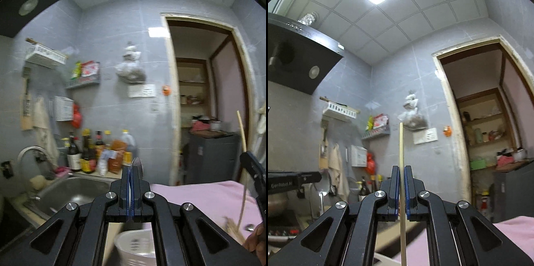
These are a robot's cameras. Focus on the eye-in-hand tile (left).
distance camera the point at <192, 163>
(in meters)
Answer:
1.452m.
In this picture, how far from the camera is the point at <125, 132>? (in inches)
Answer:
About 31.5in.
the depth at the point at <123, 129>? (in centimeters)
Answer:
Estimated at 86.4cm.
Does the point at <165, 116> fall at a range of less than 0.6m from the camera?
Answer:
No
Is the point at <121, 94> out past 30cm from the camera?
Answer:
Yes
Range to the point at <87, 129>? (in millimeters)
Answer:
It's roughly 900mm from the lens.
